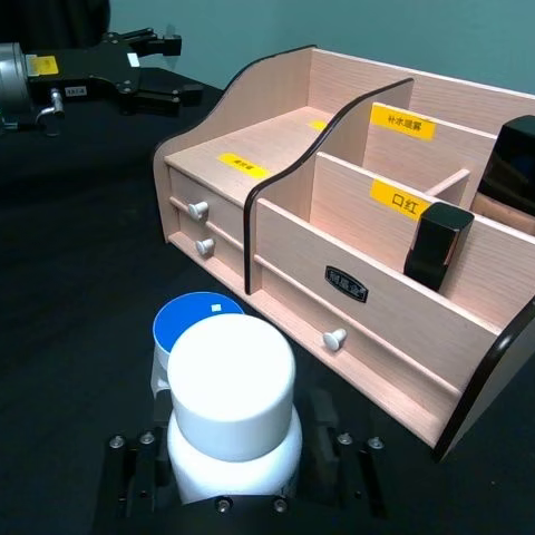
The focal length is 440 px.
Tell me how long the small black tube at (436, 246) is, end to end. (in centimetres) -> 4 cm
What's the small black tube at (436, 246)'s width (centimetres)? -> 2 cm
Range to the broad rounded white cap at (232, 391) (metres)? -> 0.11 m
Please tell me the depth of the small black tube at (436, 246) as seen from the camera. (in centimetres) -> 21 cm
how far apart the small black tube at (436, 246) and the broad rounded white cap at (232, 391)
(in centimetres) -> 15 cm
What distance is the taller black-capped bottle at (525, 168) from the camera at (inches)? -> 9 in
